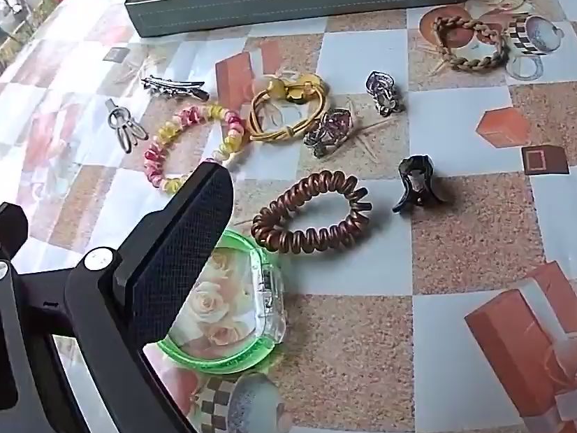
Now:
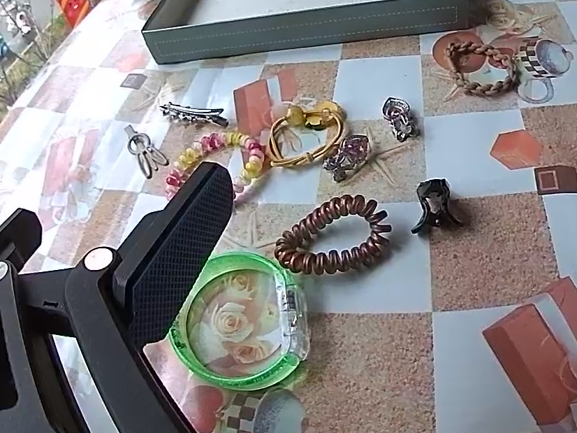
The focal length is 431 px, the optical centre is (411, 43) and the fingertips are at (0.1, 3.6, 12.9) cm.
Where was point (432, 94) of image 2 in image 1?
[418, 69]
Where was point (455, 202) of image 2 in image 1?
[439, 180]
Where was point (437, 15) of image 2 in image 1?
out of view
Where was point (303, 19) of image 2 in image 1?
out of view
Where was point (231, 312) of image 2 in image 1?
[207, 291]
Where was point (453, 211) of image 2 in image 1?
[436, 190]
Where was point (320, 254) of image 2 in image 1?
[297, 233]
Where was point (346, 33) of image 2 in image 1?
[332, 5]
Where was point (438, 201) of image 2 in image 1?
[420, 179]
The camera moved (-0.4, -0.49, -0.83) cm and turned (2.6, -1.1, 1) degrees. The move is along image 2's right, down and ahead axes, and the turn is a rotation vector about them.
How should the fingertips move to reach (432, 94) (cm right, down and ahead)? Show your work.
Same point in image 1: (418, 69)
Lens distortion: small
Corrected for the turn = (418, 69) rotated by (-2.6, 1.1, -1) degrees = (427, 89)
Shift in x = 427 - 432 = -5 px, too small to triangulate
Depth ≈ 29.8 cm
Right of the camera = (x - centre x) * depth / focal length = (432 - 411) * 29.8 / 431 = 1.5 cm
Down from the camera = (y - centre y) * depth / focal length = (94 - 43) * 29.8 / 431 = 3.5 cm
From the fingertips = (right, down, depth) - fingertips = (1.5, 3.5, 29.8) - (0.1, 3.6, 12.9) = (1.4, -0.1, 16.9) cm
Would the fingertips close on that exact spot? no
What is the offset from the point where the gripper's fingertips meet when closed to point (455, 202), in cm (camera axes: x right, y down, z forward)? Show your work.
Same point in image 1: (439, 180)
Lens distortion: small
Corrected for the turn = (439, 180) rotated by (-2.6, 1.1, -1) degrees = (450, 201)
Shift in x = 450 - 455 = -5 px, too small to triangulate
Depth ≈ 22.5 cm
Right of the camera ≈ 2.4 cm
Down from the camera ≈ 8.7 cm
From the fingertips = (right, down, depth) - fingertips = (2.4, 8.7, 22.5) - (0.1, 3.6, 12.9) = (2.3, 5.1, 9.6) cm
Would the fingertips close on that exact spot? no
